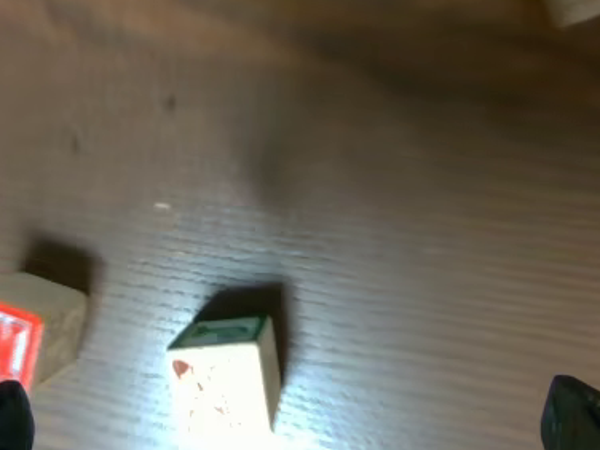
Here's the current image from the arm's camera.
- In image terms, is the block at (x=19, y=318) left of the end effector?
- Yes.
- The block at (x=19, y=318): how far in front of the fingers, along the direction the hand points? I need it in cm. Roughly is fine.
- Looks like 6 cm.
